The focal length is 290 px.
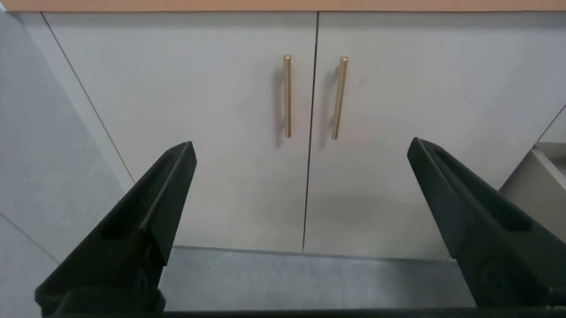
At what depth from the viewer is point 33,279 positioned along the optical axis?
440 millimetres

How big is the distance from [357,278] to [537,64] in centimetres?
68.0

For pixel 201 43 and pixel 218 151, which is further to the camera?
pixel 218 151

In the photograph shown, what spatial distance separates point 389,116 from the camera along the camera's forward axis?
47.7cm

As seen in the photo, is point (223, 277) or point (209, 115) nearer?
point (209, 115)

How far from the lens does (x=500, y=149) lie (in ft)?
1.69

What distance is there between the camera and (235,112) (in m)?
0.49

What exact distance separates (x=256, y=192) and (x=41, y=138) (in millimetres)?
384

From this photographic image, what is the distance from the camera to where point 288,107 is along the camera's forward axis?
44.9 cm

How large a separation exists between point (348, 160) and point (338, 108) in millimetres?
137

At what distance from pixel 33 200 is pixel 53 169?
2.31 inches

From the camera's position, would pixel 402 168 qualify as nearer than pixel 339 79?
No

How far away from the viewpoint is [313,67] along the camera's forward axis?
423 mm

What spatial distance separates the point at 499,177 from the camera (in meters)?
0.56

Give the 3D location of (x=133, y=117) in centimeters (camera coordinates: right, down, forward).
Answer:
(-25.9, -7.9, 50.4)

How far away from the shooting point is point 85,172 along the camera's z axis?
0.54 metres

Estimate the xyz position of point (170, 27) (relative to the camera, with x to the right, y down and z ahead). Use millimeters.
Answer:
(-152, -185, 392)

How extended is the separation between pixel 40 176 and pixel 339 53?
0.49 m

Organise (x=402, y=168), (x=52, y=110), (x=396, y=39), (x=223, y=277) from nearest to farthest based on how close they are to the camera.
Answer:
(x=396, y=39) < (x=52, y=110) < (x=402, y=168) < (x=223, y=277)

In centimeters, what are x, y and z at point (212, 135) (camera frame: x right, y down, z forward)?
(-12.5, -4.8, 52.5)

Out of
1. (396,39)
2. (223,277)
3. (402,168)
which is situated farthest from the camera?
(223,277)

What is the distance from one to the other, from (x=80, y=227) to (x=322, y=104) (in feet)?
1.63

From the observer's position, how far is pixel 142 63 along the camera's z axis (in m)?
0.43
